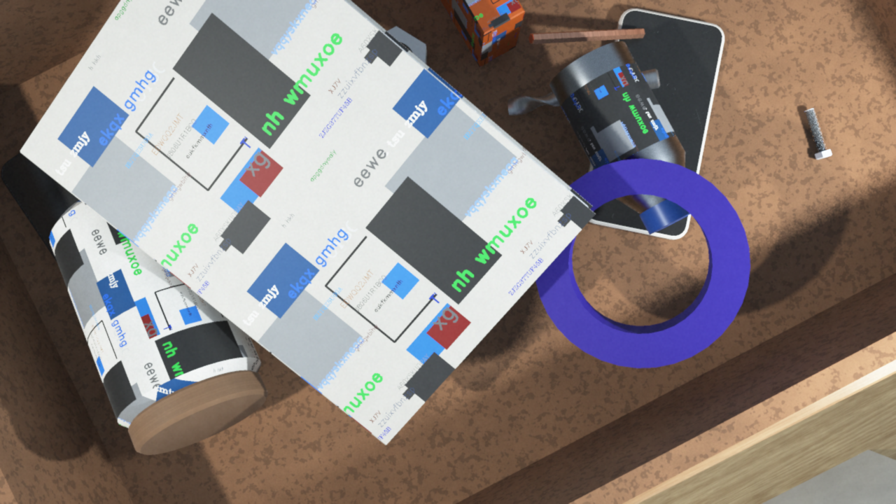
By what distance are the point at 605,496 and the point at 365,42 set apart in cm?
25.7

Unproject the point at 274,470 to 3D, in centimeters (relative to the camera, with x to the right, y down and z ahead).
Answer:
(-11.2, 14.1, 54.6)

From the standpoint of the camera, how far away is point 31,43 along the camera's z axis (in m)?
0.516

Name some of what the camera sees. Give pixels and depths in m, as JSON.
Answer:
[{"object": "jar", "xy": [154, 339], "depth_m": 0.441}, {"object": "bottle", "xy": [619, 122], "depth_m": 0.478}]

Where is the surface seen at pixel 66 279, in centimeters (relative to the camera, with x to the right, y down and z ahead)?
(-21.4, 1.5, 47.3)

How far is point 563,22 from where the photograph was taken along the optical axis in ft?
1.829

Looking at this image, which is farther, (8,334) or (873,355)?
(8,334)

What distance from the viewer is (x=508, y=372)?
54.8 cm

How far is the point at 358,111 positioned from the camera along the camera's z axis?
420mm

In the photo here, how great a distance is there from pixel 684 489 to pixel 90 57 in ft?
3.436

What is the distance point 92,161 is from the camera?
1.444 feet

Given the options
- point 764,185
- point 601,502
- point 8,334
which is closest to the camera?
point 601,502

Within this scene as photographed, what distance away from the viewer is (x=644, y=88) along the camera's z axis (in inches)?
19.14

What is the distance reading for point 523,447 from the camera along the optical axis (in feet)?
1.790

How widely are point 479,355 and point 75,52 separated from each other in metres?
0.331

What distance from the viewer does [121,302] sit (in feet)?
1.470

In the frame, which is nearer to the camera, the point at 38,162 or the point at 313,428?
the point at 38,162

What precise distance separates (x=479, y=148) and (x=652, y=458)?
0.181m
